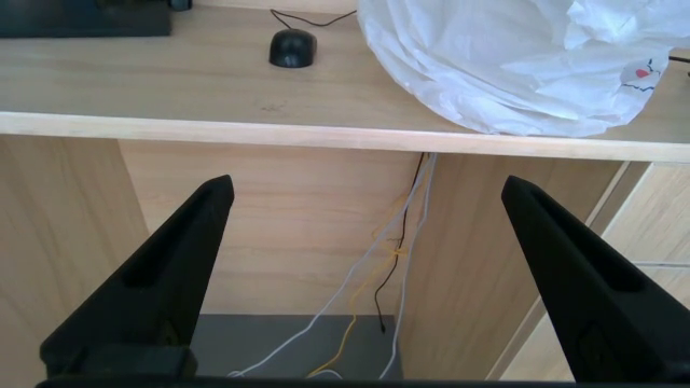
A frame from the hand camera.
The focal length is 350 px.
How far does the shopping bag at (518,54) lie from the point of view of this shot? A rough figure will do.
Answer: 238 millimeters
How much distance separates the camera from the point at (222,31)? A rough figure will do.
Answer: 497 millimeters
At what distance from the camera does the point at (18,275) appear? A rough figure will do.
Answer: 527 millimeters
